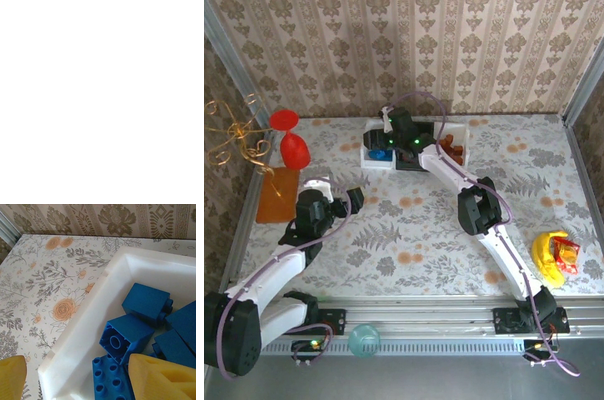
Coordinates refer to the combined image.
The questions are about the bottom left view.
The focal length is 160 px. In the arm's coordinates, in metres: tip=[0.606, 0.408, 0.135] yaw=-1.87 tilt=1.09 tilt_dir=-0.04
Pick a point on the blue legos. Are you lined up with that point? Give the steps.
Blue legos: at (135, 331)
Going straight down, the gripper lands at: (109, 377)
Gap right in the image: about 0.032 m
Gap up in the image: about 0.037 m
Image right, in the arm's axes = (cos(yaw), sin(yaw)) = (cos(-1.87), sin(-1.87)) = (-0.295, -0.956)
Image up, in the arm's axes = (-sin(yaw), cos(yaw)) = (0.956, -0.295)
Move = gap right * image right + gap up * image up = 0.032 * (-0.295, -0.956) + 0.037 * (0.956, -0.295) = (0.026, -0.042) m
New position = tip + move = (0.606, 0.408) + (0.026, -0.042) = (0.632, 0.366) m
Distance to move = sqrt(0.026^2 + (-0.042)^2) = 0.049 m
Lined up (within 0.02 m)? 0.049 >= 0.02, so no
